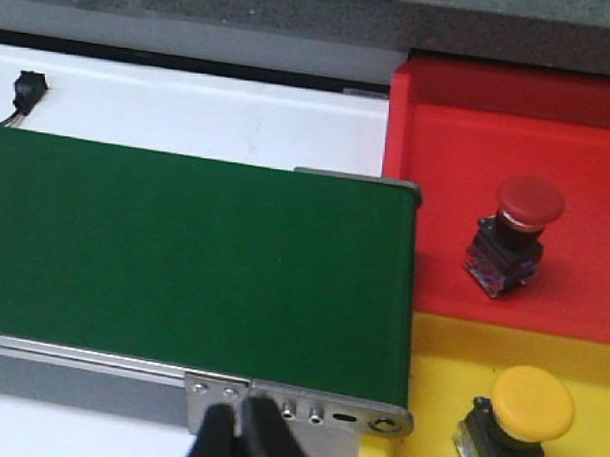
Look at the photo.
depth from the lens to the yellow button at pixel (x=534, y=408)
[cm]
Roughly 31.6 centimetres from the viewpoint.
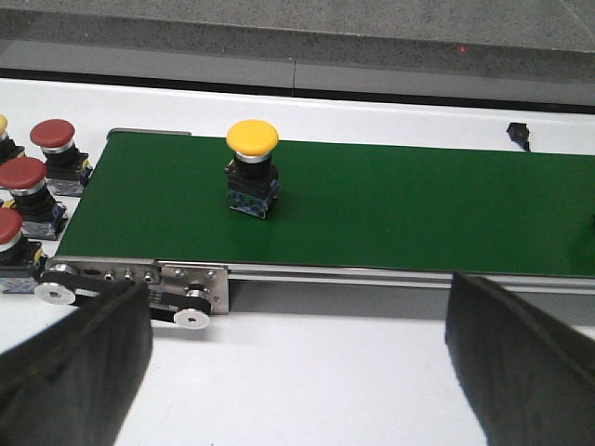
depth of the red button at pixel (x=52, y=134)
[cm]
Roughly 41.8 centimetres from the viewpoint.
